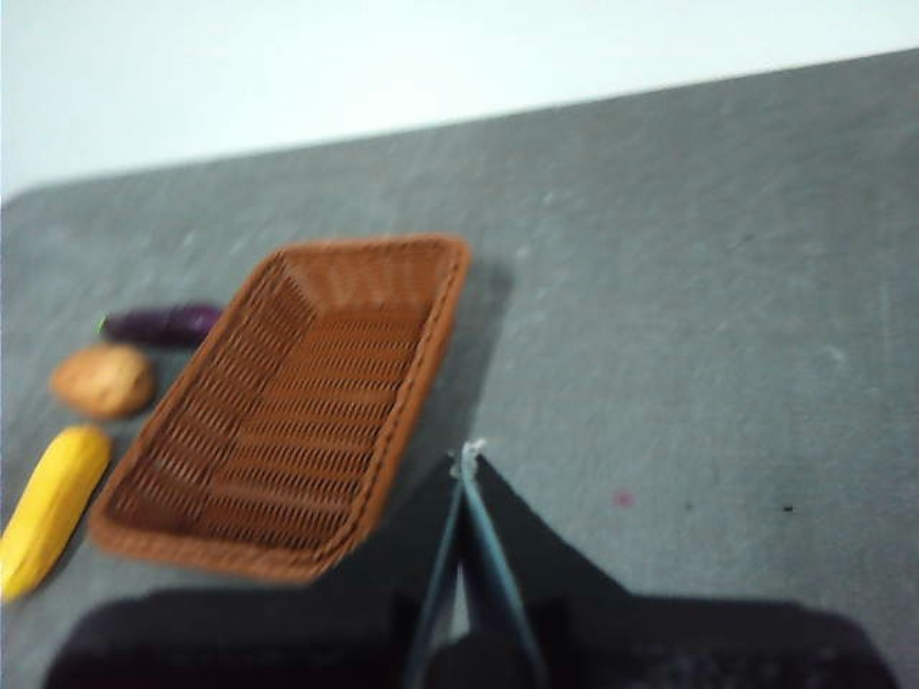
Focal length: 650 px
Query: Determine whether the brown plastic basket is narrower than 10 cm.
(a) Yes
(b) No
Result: b
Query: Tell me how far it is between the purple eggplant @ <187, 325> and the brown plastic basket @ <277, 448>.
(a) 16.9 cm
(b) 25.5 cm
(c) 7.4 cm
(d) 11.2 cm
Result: a
